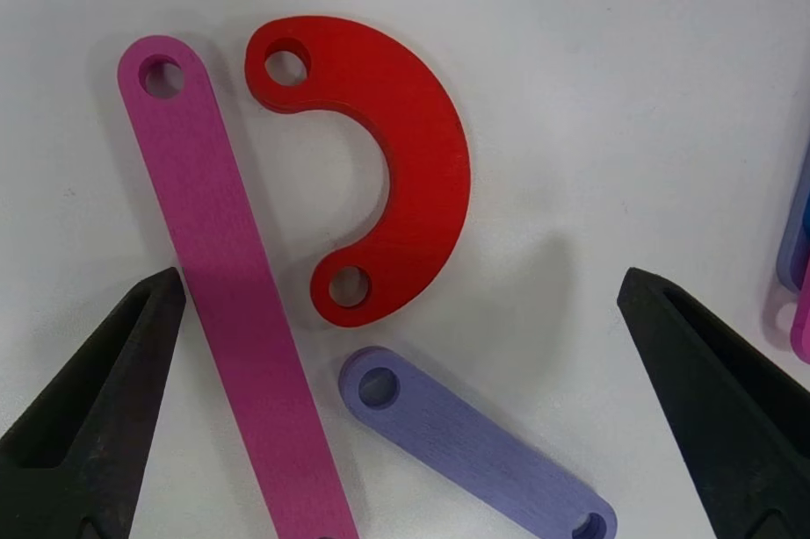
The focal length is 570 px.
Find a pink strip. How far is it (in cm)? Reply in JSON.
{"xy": [177, 124], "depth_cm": 11.7}
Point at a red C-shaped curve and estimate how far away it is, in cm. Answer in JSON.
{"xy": [369, 82], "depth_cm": 12.5}
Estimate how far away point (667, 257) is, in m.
0.151
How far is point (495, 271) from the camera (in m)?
0.142
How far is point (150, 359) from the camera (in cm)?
10.0
